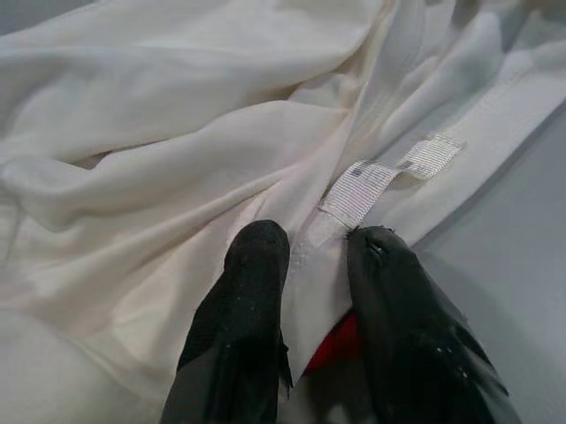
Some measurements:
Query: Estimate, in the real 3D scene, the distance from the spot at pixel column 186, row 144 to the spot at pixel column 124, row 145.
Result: 0.024 m
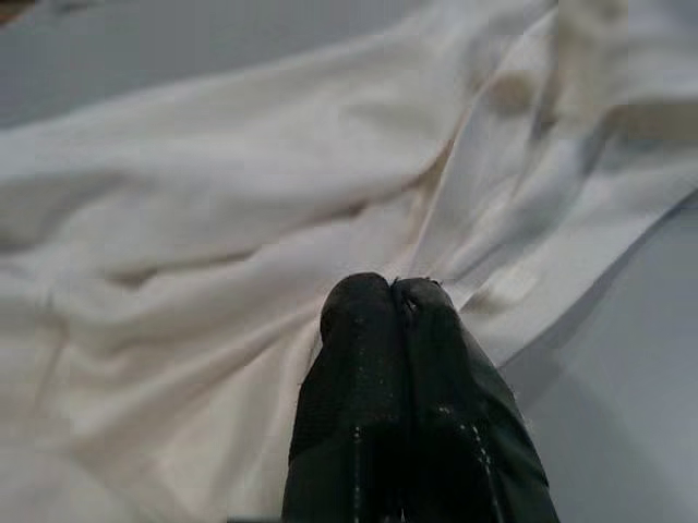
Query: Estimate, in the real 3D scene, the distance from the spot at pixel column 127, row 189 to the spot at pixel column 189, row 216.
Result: 0.028 m
